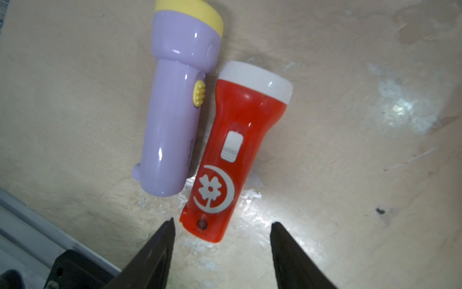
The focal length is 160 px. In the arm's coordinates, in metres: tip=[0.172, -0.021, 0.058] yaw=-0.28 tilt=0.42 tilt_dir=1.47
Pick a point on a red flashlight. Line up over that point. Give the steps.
Red flashlight: pixel (252, 92)
Spot straight below the gripper: (226, 218)
Offset right in the picture ≈ 0.016 m
Offset up in the picture ≈ 0.075 m
Picture right, in the arm's axes = (cos(yaw), sin(yaw)) = (cos(-0.28), sin(-0.28)) = (0.961, -0.276)
Picture up, in the arm's axes = (-sin(yaw), cos(yaw)) = (0.276, 0.961)
Move = offset right × picture right + offset up × picture up = 0.016 × (0.961, -0.276) + 0.075 × (0.276, 0.961) = (0.036, 0.068) m
Target = tip + move = (0.172, -0.021) + (0.036, 0.068) = (0.208, 0.047) m
Length of the move = √(0.036² + 0.068²) = 0.077 m
Lined up to begin with (within 0.02 m)? 0.077 ≥ 0.02, so no
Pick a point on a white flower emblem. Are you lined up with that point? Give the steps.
White flower emblem: pixel (212, 185)
Spot straight below the gripper: (226, 218)
Offset right in the picture ≈ -0.009 m
Offset up in the picture ≈ 0.023 m
Picture right, in the arm's axes = (cos(yaw), sin(yaw)) = (cos(-0.28), sin(-0.28)) = (0.961, -0.276)
Picture up, in the arm's axes = (-sin(yaw), cos(yaw)) = (0.276, 0.961)
Move = offset right × picture right + offset up × picture up = -0.009 × (0.961, -0.276) + 0.023 × (0.276, 0.961) = (-0.002, 0.025) m
Target = tip + move = (0.172, -0.021) + (-0.002, 0.025) = (0.170, 0.004) m
Length of the move = √((-0.002)² + 0.025²) = 0.025 m
Lined up (within 0.02 m)? 0.025 ≥ 0.02, so no
